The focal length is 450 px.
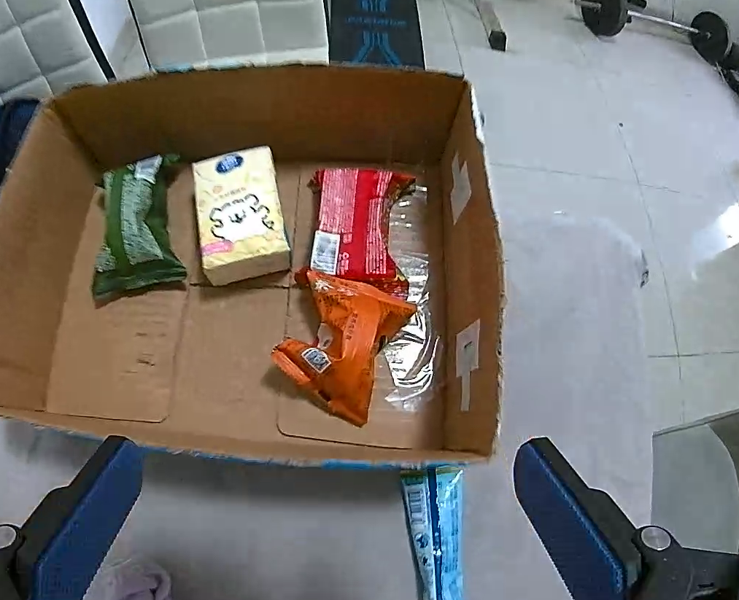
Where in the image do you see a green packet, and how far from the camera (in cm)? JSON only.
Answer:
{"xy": [133, 237], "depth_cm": 29.4}

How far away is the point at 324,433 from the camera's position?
11.83 inches

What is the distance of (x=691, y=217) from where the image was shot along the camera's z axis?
1.272 m

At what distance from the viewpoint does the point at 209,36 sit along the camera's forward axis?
77.0cm

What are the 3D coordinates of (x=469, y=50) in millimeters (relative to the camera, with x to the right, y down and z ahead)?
(386, -918, 1451)

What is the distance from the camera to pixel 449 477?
29.0 centimetres

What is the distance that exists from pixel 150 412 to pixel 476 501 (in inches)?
9.74

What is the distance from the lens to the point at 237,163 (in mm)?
315

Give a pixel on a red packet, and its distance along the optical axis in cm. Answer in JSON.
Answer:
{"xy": [352, 222], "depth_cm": 31.6}

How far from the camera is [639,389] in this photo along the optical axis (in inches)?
13.06

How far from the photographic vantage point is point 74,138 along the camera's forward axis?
0.310 metres

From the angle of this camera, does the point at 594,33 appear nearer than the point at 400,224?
No

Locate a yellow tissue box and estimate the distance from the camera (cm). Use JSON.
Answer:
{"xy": [241, 215], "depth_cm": 30.2}

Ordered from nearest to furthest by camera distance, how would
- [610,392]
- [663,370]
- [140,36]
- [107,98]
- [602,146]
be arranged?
[107,98] < [610,392] < [140,36] < [663,370] < [602,146]

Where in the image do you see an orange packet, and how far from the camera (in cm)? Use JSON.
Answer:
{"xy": [345, 343], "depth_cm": 27.1}

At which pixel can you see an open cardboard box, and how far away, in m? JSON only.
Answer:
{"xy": [9, 255], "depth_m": 0.248}

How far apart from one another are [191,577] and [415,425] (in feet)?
0.658

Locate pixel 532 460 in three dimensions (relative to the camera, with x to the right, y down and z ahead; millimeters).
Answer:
(40, 38, 98)

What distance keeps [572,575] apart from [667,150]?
1815mm

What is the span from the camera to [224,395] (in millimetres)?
305

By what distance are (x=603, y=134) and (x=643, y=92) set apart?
0.456 meters

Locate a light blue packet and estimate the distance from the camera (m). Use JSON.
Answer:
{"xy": [440, 569], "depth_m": 0.266}

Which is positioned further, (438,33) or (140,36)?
(438,33)
